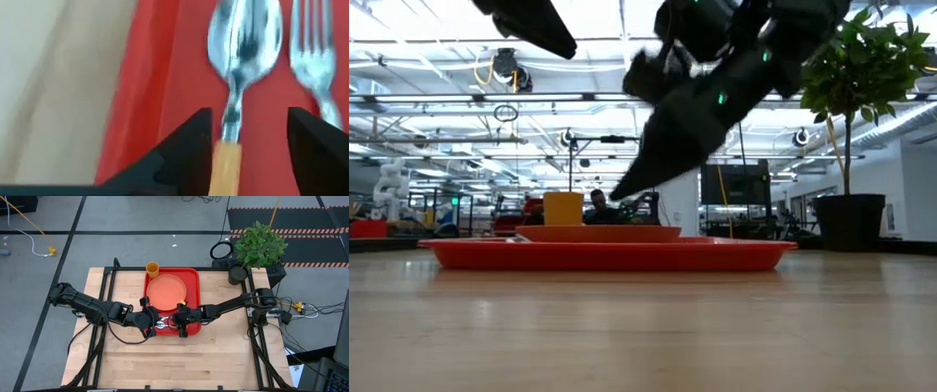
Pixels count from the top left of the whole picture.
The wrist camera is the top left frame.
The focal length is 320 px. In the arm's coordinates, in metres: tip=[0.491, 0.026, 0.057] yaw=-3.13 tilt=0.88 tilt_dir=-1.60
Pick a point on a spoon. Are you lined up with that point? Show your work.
Spoon: pixel (244, 34)
Spot straight below the gripper: (235, 155)
Error right in the image ≈ 0.006 m
Error up in the image ≈ 0.064 m
Image right, in the arm's axes = (cos(yaw), sin(yaw)) = (cos(-3.13), sin(-3.13)) = (-1.000, -0.012)
Image up, in the arm's axes = (-sin(yaw), cos(yaw)) = (0.012, -1.000)
Move = error right × image right + error up × image up = 0.006 × (-1.000, -0.012) + 0.064 × (0.012, -1.000) = (-0.005, -0.064) m
New position = tip + move = (0.491, 0.026) + (-0.005, -0.064) = (0.486, -0.038) m
Distance to move = √((-0.005)² + (-0.064)²) = 0.064 m
Lined up (within 0.02 m)? 0.064 ≥ 0.02, so no
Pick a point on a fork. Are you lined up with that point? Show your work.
Fork: pixel (315, 43)
Spot straight below the gripper: (235, 155)
Error right in the image ≈ 0.049 m
Error up in the image ≈ 0.065 m
Image right, in the arm's axes = (cos(yaw), sin(yaw)) = (cos(-3.13), sin(-3.13)) = (-1.000, -0.012)
Image up, in the arm's axes = (-sin(yaw), cos(yaw)) = (0.012, -1.000)
Move = error right × image right + error up × image up = 0.049 × (-1.000, -0.012) + 0.065 × (0.012, -1.000) = (-0.048, -0.066) m
New position = tip + move = (0.491, 0.026) + (-0.048, -0.066) = (0.443, -0.040) m
Distance to move = √((-0.048)² + (-0.066)²) = 0.082 m
Lined up (within 0.02 m)? 0.082 ≥ 0.02, so no
